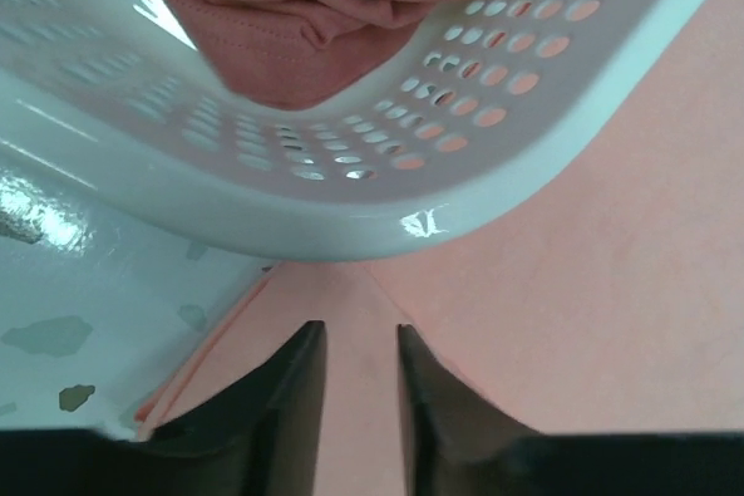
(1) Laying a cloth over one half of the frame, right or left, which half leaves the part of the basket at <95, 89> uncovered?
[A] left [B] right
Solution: [B]
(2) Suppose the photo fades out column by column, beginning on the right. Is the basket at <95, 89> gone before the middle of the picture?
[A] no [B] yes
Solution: [A]
